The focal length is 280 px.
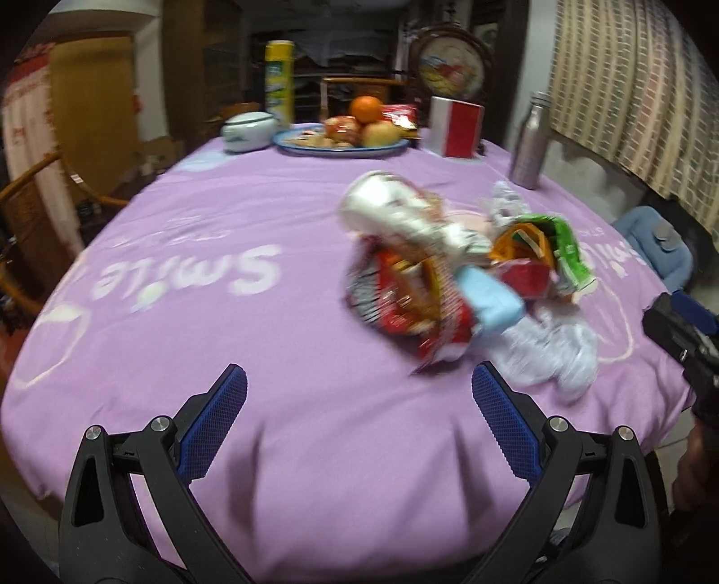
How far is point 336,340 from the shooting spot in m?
0.191

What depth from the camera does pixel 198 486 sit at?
0.325 feet

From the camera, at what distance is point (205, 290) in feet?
0.721

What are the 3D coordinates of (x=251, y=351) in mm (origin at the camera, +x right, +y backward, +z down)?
(-76, -178, 44)

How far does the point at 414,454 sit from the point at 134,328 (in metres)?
0.237

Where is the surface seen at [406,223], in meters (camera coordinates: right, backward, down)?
(0.028, -0.162, -0.038)

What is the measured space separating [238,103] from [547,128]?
3.382 metres

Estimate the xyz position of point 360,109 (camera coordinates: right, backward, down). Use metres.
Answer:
(0.000, -0.513, -0.386)

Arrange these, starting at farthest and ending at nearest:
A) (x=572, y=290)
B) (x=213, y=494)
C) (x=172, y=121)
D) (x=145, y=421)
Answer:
(x=172, y=121) > (x=572, y=290) > (x=145, y=421) > (x=213, y=494)

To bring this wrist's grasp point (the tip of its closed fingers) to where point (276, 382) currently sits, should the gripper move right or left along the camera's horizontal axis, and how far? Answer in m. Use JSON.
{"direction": "left", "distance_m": 0.053}

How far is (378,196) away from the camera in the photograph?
0.169 meters

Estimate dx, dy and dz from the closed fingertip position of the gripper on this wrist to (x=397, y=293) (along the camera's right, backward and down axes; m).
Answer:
(0.023, -0.042, -0.031)

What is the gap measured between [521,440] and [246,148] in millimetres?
692

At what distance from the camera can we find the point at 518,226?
19.6cm

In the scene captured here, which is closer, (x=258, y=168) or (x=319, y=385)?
(x=319, y=385)

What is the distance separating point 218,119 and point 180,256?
7.340 feet

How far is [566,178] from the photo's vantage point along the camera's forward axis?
1112mm

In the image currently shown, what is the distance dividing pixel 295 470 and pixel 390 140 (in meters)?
0.588

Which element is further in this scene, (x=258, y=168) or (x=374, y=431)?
(x=258, y=168)

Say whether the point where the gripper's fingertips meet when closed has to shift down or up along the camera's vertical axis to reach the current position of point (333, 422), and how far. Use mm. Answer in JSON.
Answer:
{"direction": "down", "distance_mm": 41}

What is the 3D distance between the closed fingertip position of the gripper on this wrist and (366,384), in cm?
4.1

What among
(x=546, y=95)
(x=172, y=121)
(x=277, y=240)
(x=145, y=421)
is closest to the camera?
(x=145, y=421)

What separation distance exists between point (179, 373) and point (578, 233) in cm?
55.3

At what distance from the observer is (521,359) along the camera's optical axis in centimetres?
15.3

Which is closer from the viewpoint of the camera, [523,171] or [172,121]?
[523,171]

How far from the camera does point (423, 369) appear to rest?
0.172 meters

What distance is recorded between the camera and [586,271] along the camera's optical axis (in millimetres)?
193
